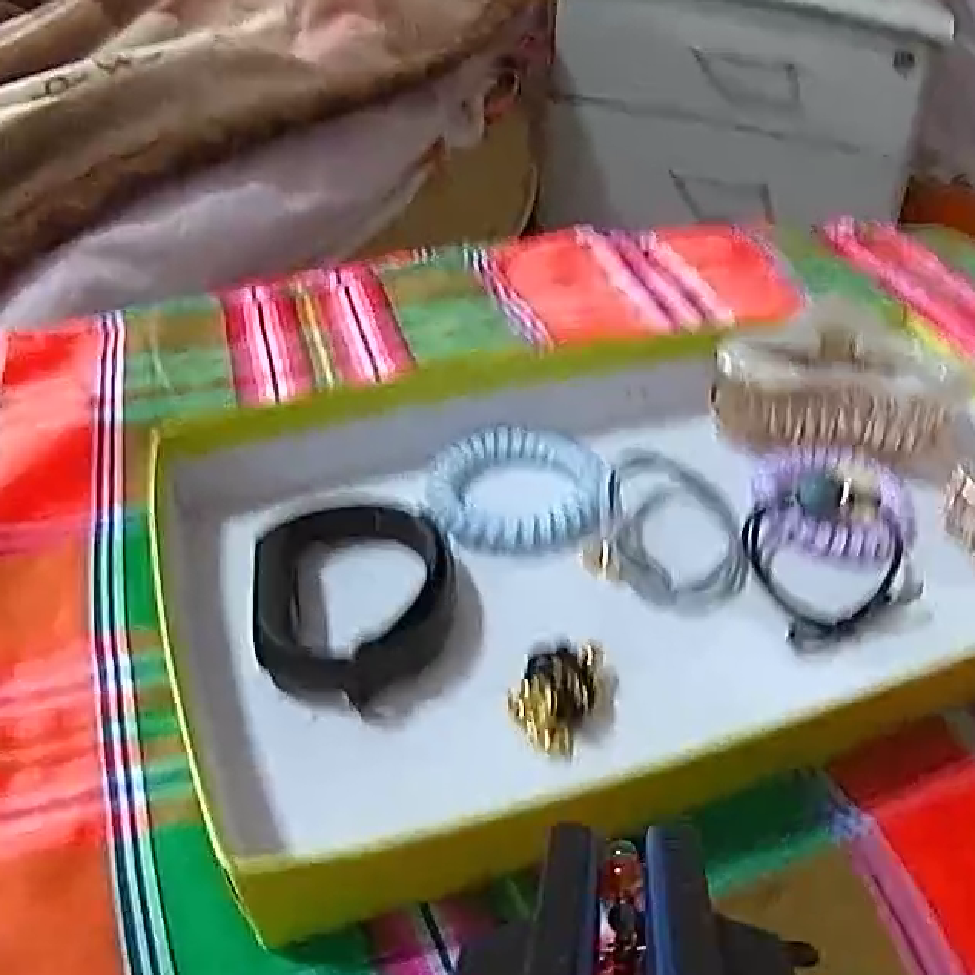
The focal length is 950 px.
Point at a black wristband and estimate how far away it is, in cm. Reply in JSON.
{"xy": [353, 674], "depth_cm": 21.8}
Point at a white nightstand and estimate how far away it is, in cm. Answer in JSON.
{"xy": [711, 92], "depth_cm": 84.8}
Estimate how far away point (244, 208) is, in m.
0.533
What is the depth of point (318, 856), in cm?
16.4
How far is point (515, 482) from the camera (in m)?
0.293
